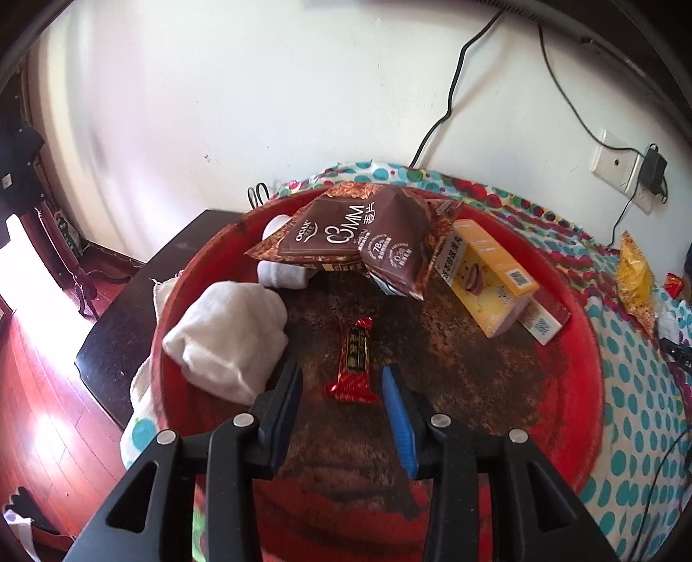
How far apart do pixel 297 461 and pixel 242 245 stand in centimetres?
17.2

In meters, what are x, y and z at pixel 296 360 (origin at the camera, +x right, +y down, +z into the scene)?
(-0.029, 0.041, 0.170)

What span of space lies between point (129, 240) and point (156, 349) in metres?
1.18

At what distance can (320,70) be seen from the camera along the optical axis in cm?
29.9

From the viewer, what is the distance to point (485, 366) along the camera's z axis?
0.549 ft

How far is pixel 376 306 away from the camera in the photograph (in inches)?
7.97

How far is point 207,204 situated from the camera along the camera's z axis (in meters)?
0.59

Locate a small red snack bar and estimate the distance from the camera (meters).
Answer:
(354, 359), 0.150 meters

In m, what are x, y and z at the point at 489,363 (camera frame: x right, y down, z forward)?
(0.109, 0.048, 0.169)

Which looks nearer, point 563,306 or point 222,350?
point 222,350

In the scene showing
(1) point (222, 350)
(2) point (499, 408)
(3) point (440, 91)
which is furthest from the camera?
(3) point (440, 91)

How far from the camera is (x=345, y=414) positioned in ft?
0.48

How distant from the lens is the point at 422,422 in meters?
0.07

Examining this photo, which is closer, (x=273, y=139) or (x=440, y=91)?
(x=440, y=91)

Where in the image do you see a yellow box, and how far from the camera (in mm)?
(493,276), 164 mm

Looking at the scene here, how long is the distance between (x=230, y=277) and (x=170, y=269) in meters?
0.34

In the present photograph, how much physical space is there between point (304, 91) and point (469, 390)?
1.510 feet

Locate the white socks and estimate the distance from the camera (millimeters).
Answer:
[229, 337], 127 millimeters

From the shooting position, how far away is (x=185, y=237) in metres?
0.51

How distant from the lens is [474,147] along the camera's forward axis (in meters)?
0.32

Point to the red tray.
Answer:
(575, 354)
